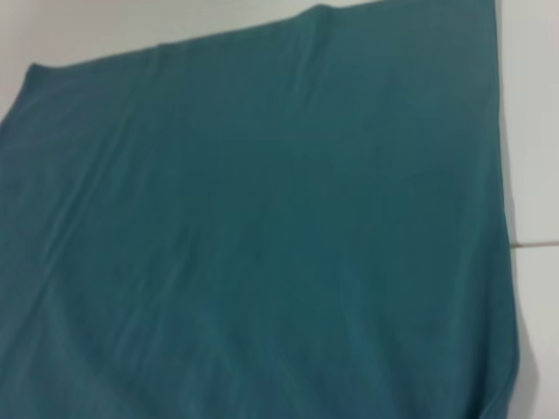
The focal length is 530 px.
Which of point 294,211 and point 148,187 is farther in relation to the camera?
point 148,187

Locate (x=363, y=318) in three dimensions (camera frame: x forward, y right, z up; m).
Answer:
(0.314, 0.047, -0.063)

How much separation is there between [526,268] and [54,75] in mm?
592

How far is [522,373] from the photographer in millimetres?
269

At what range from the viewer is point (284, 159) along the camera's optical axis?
1.409 feet

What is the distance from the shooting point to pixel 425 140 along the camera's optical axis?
393 millimetres

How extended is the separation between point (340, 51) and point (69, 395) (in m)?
0.37

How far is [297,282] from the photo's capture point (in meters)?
0.35

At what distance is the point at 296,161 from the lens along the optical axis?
1.388ft

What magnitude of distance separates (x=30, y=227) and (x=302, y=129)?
0.26 meters

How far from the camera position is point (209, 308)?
14.02 inches

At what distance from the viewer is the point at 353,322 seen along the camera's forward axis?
1.032ft

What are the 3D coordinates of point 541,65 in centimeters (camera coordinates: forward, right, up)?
(40.7, 19.5, 11.2)

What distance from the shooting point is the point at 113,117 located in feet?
1.83

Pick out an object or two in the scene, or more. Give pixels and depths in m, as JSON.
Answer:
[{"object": "shirt", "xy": [263, 227], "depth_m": 0.388}]

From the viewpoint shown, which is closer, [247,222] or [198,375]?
[198,375]

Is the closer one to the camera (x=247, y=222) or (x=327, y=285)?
(x=327, y=285)

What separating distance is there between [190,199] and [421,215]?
0.615 feet
